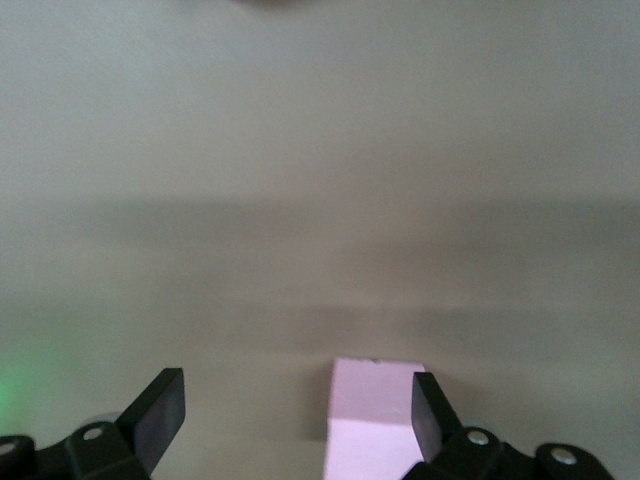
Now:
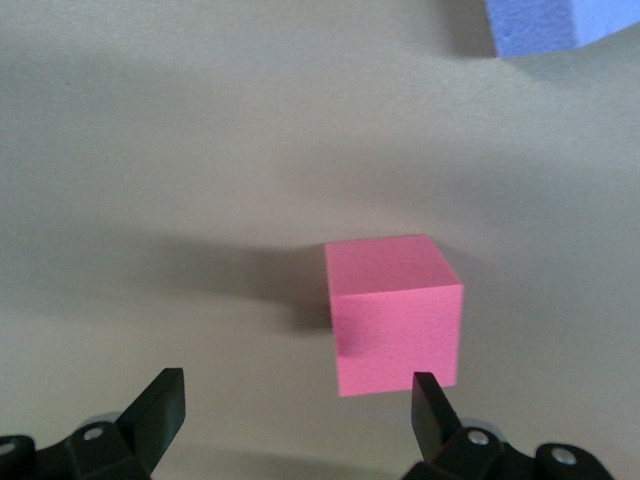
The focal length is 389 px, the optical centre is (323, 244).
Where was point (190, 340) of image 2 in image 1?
[83, 43]
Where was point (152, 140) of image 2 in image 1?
out of view
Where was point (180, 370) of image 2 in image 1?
on the gripper
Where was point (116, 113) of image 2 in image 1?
out of view
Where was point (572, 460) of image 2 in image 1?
on the gripper
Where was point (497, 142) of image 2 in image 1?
out of view
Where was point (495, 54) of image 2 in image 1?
out of view
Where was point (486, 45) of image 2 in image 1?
out of view
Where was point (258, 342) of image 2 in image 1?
[147, 28]
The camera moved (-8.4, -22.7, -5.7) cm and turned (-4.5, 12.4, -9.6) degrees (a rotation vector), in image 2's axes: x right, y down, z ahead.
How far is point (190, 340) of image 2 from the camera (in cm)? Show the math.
In image 1: (83, 43)
Lens distortion: small
Corrected for the turn = (83, 43) rotated by (4.5, -12.4, 9.6) degrees = (-20, -93)
Parallax in y = -93 - 340 = -433 px
Pixels from centre = -93 - 244 = -337 px
Depth = (focal length * move down - pixels from centre * move ahead) / parallax = (389 * (-22.7) - (-337) * (-5.7)) / (-433) = (-8830.3 - 1920.9) / (-433) = -10751.2 / (-433) = 24.8 cm
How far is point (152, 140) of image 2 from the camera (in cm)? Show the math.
In image 1: out of view, so can't triangulate
Depth by eye: about 19.8 cm
